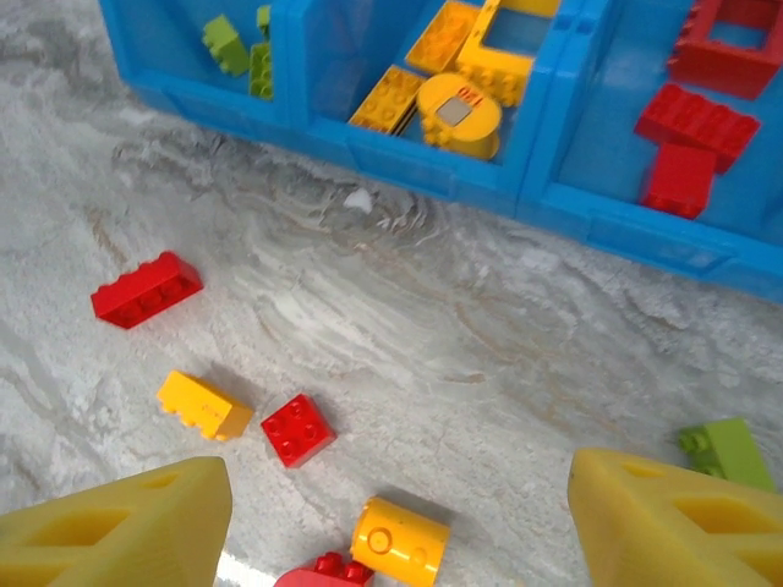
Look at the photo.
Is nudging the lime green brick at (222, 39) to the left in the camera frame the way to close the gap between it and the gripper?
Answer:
no
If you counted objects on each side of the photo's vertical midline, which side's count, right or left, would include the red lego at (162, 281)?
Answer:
left
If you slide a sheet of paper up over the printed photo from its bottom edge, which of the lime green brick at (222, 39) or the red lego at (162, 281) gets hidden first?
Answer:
the red lego
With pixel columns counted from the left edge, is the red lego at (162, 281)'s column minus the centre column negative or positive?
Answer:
negative
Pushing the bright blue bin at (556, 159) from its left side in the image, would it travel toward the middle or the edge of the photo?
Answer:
the edge
